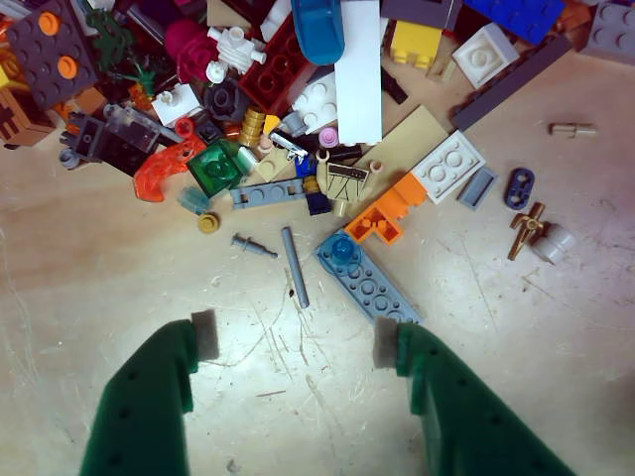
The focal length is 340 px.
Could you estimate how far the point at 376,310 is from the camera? 14.2 cm
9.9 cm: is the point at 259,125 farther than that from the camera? yes
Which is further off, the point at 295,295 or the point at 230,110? the point at 295,295
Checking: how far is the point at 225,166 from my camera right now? 13.3 cm
